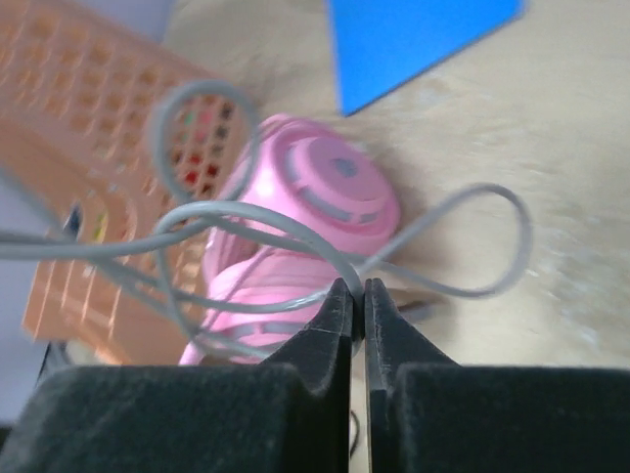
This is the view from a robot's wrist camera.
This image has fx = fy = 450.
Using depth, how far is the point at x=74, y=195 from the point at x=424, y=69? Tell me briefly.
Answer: The 3D distance between the point at x=74, y=195 and the point at x=424, y=69 comes to 42.8 cm.
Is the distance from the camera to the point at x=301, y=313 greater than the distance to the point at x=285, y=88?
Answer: No.
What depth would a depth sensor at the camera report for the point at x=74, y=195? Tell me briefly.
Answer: In this image, the depth of the point at x=74, y=195 is roughly 54.4 cm.
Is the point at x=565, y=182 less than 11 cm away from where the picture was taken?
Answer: No.
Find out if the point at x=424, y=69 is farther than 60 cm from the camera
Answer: No.
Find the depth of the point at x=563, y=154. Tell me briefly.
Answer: The camera is separated from the point at x=563, y=154 by 23.2 cm.
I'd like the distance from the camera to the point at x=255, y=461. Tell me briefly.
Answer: The camera is separated from the point at x=255, y=461 by 3.1 cm.
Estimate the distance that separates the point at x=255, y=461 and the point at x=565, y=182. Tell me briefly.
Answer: The point at x=255, y=461 and the point at x=565, y=182 are 24.6 cm apart.
